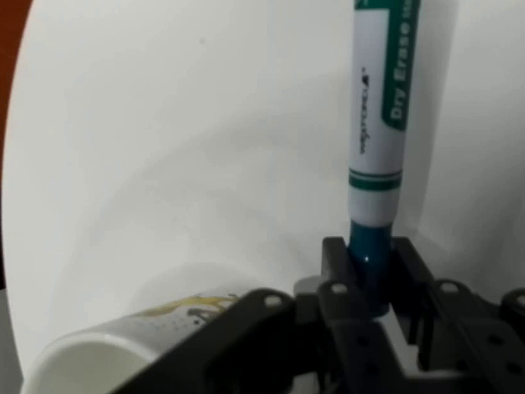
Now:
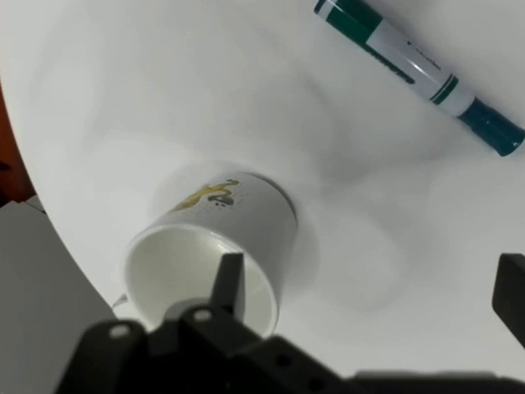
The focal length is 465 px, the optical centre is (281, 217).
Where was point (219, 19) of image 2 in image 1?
[273, 80]
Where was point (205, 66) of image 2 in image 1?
[240, 137]
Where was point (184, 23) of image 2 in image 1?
[229, 79]
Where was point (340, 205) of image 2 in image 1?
hidden
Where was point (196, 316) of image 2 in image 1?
on the gripper
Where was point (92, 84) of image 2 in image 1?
[101, 136]
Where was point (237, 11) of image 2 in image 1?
[298, 74]
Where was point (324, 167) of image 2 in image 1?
hidden
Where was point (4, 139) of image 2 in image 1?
hidden
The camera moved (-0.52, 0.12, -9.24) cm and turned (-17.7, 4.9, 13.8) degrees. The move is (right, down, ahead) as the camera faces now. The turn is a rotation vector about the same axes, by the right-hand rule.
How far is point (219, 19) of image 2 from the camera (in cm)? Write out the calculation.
Match in image 1: (273, 80)
Lens distortion: small
Corrected for the turn = (273, 80) rotated by (17.7, -4.9, -13.8) degrees = (171, -86)
Parallax in y = -86 − 19 = -105 px
Pixels from centre = -86 − 217 = -303 px
Depth = (focal length × move down − pixels from centre × move ahead) / parallax = (465 × 0.12 − (-303) × (-9.24)) / (-105) = (55.8 − 2799.72) / (-105) = -2743.92 / (-105) = 26.1 cm
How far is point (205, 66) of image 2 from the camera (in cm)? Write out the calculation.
Match in image 1: (240, 137)
Lens distortion: small
Corrected for the turn = (240, 137) rotated by (17.7, -4.9, -13.8) degrees = (154, -6)
Parallax in y = -6 − 66 = -72 px
Pixels from centre = -6 − 217 = -223 px
Depth = (focal length × move down − pixels from centre × move ahead) / parallax = (465 × 0.12 − (-223) × (-9.24)) / (-72) = (55.8 − 2060.52) / (-72) = -2004.72 / (-72) = 27.8 cm
